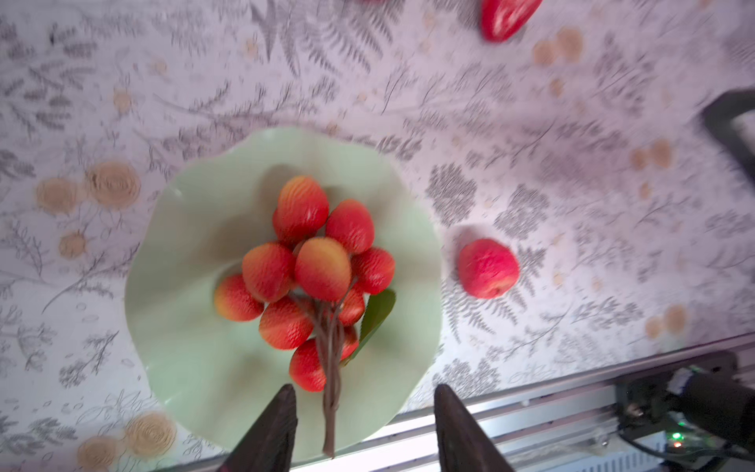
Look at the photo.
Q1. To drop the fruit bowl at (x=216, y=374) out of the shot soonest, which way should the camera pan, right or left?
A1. right

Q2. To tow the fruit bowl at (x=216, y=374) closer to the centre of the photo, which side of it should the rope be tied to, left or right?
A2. right

